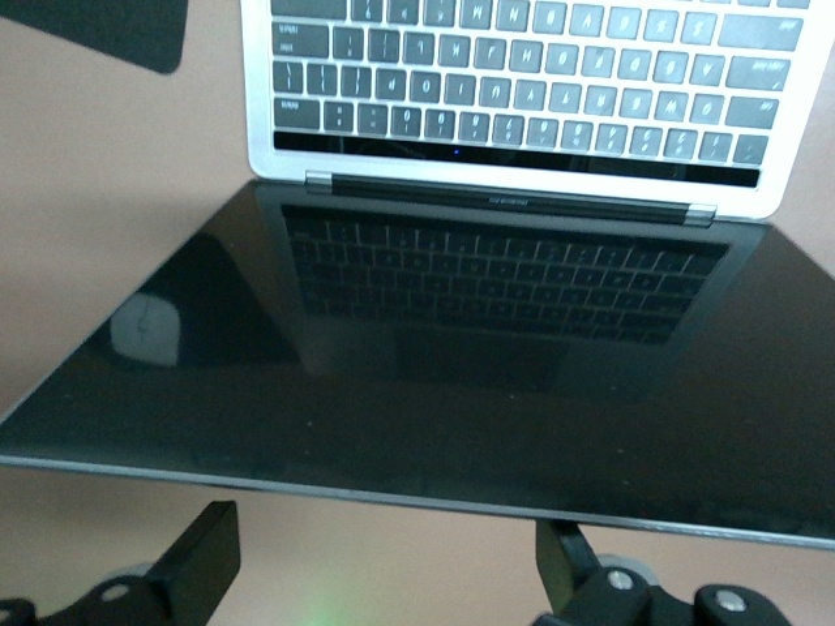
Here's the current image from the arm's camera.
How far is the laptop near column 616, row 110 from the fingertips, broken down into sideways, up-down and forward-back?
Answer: right by 4.5 in; up by 6.5 in; forward by 4.7 in
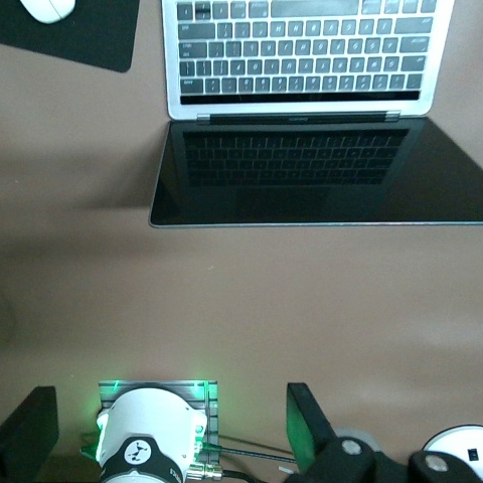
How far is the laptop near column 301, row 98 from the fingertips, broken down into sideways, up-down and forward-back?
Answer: right by 5.0 in; up by 8.1 in; forward by 11.8 in
